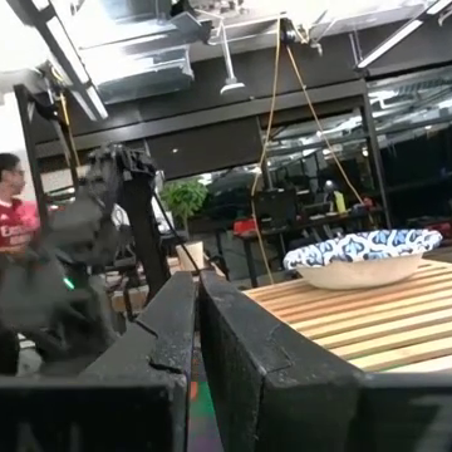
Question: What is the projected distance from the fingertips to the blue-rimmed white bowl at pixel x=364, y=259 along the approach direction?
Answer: 0.295 m

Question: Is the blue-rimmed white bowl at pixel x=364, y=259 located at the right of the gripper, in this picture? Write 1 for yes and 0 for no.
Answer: 1

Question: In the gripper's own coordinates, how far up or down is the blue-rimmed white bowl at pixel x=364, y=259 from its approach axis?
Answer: 0.127 m down

